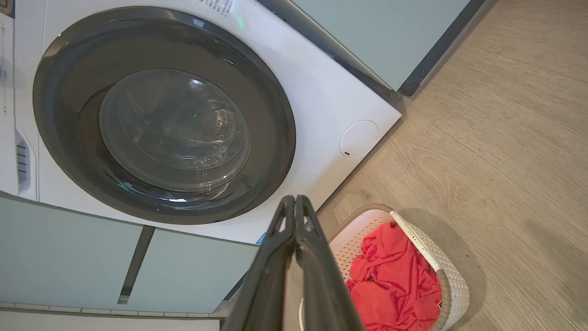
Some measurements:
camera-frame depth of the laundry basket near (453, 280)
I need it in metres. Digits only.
0.311
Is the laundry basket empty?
No, it contains fabric.
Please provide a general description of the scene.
The photo shows a front-loading washing machine with a round, dark-rimmed door, set between pale blue-grey cabinet panels. A light-coloured basket holding fabric stands on a wood-look floor in front of it. The dark jaws of a gripper extend into the view from the bottom edge.
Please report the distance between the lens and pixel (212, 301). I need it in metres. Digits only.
0.984
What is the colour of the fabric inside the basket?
The fabric inside the basket is red.
